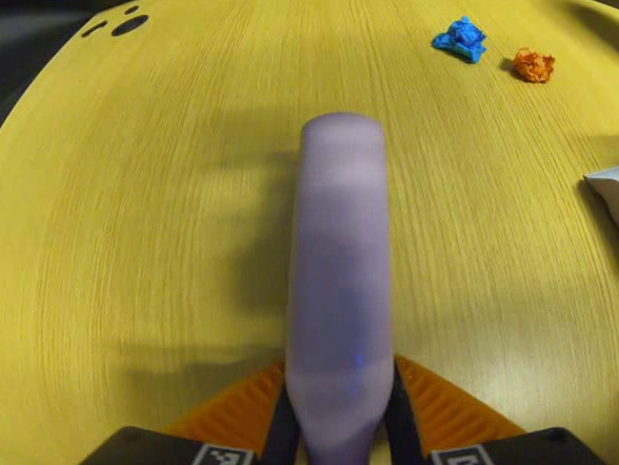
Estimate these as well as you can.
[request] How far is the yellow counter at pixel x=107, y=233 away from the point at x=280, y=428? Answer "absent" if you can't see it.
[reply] Approximately 17.2cm.
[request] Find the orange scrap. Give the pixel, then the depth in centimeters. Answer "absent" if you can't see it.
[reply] x=532, y=64, 19.3cm
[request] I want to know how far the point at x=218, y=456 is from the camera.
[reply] Approximately 6.8cm.
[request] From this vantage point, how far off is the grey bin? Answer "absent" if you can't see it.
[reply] absent
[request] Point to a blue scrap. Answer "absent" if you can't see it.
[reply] x=461, y=39
